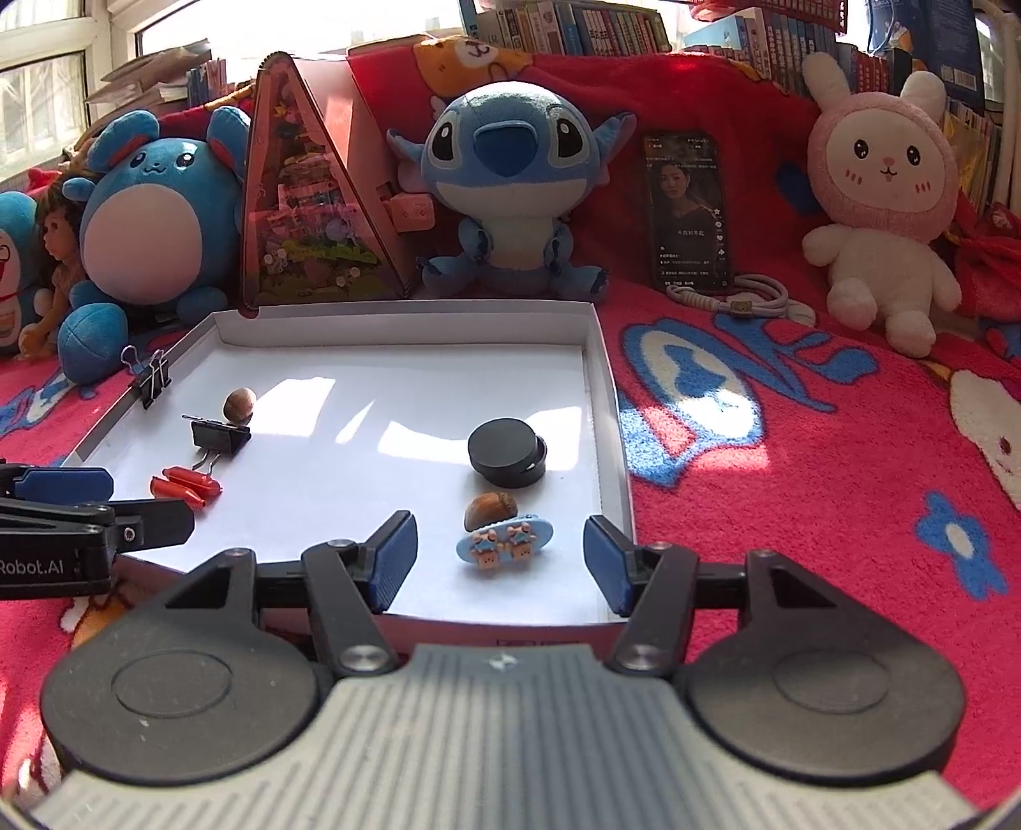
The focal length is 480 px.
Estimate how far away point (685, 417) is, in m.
0.258
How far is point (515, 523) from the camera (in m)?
0.187
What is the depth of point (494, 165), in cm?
32.6
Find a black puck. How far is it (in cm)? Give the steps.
Pixel: (508, 452)
Edges: (468, 453), (546, 453)
Size in pixels = 546 − 468 = 78 px
True size ≈ 3.7 cm
Depth = focal length × true size / size in pixels = 480 × 3.7 / 78 = 22.8 cm
